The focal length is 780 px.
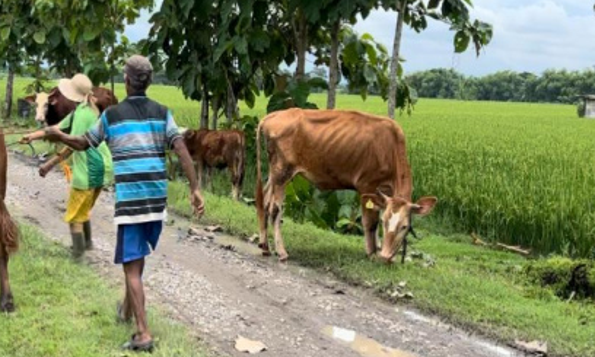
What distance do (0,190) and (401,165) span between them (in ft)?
13.7

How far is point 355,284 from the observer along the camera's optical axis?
7402 millimetres

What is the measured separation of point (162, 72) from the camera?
14.3 meters

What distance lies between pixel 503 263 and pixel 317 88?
3817 mm

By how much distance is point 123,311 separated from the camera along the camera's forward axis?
18.2ft

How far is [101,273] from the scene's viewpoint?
22.9 feet

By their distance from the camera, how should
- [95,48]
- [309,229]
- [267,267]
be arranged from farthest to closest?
1. [95,48]
2. [309,229]
3. [267,267]

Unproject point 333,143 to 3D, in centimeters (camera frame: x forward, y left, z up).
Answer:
(827, -37, 37)

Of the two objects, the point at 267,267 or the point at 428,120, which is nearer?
the point at 267,267

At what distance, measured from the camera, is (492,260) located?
30.3 ft

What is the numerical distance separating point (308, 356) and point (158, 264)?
256 centimetres

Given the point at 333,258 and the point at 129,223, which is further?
the point at 333,258

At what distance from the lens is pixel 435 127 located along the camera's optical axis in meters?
24.6

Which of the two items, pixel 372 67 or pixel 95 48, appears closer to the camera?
pixel 372 67

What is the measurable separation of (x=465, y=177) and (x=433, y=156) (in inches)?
106

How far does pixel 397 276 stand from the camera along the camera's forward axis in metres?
7.54

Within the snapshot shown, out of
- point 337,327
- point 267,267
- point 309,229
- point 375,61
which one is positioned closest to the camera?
point 337,327

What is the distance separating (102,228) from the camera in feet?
29.7

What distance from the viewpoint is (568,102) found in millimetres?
68778

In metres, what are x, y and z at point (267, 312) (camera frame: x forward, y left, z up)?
(6.34, 0.25, -1.09)

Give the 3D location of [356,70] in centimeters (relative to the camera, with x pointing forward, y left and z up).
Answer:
(1313, -98, 181)

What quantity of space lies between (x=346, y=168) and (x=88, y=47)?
9741 millimetres

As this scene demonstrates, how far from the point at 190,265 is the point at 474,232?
4.77 metres
